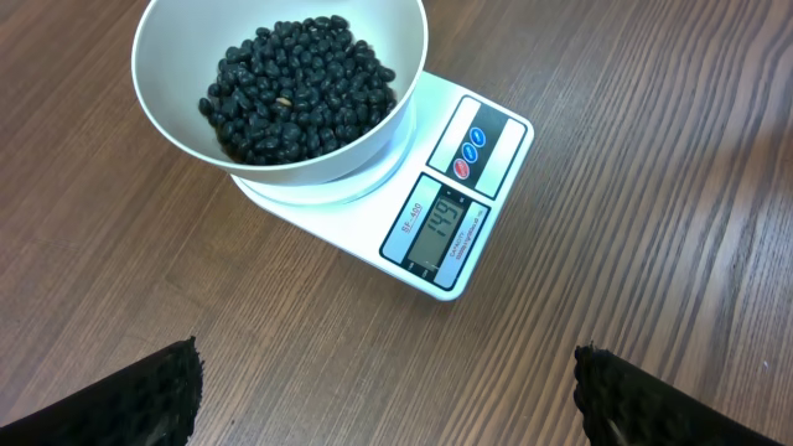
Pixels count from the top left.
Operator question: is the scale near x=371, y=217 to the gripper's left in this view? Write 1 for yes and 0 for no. 1
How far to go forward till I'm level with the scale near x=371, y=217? Approx. 0.180 m.
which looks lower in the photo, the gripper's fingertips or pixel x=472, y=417 Pixel x=472, y=417.
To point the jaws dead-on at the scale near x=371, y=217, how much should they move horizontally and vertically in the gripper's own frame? Left 0.018 m; down 0.045 m.
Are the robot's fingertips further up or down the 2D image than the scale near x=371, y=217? Down.
